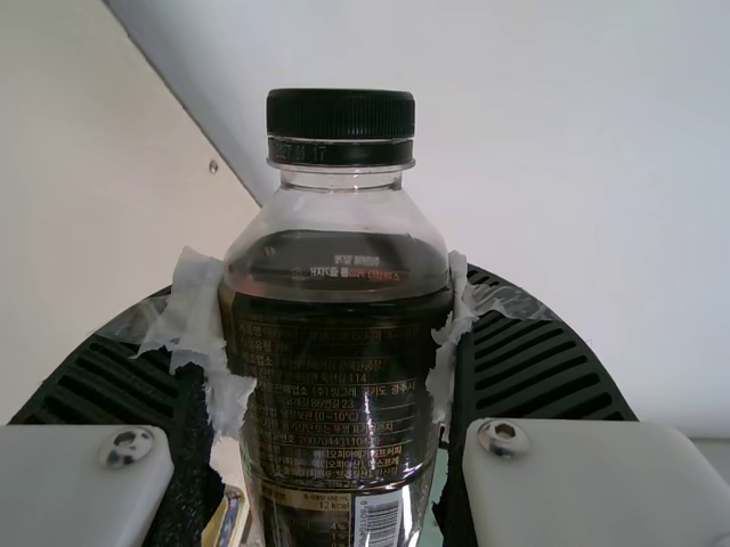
The estimated depth of pixel column 569, row 105 from the camera is 38.6 centimeters.
Looking through the camera, pixel column 302, row 347 is about 9.3 centimeters away.
The depth of pixel column 151, row 209 exceeds that of pixel column 507, row 449 by 34.5 centimeters.
In the comparison between pixel column 489, row 171 and pixel column 97, row 18, the closer to the camera is pixel column 97, row 18.
The range from the camera to pixel column 545, row 222 is 52.8 centimeters.
